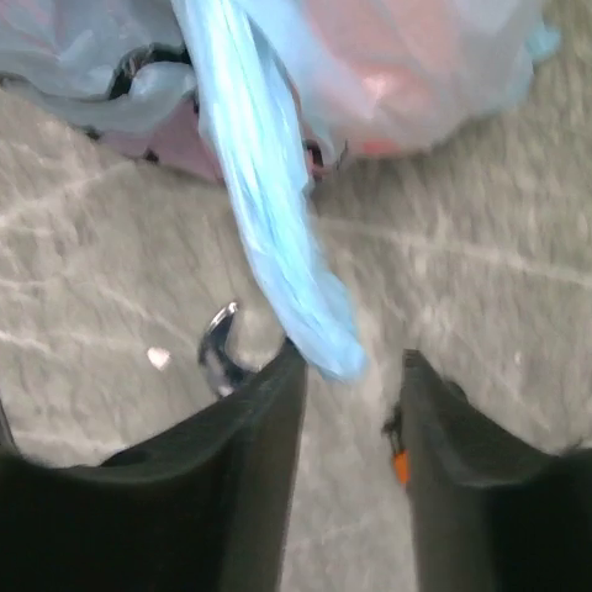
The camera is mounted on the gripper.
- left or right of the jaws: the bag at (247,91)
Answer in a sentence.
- To bring the tool in line with the bag at (247,91), nudge it left.
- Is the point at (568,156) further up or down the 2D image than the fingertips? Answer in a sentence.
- In the 2D image, the point at (568,156) appears further up.
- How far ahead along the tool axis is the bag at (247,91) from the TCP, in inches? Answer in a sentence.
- The along-axis distance from the fingertips to the bag at (247,91) works out to 1.1 in.
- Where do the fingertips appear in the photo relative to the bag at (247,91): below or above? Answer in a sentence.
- In the photo, the fingertips are below the bag at (247,91).
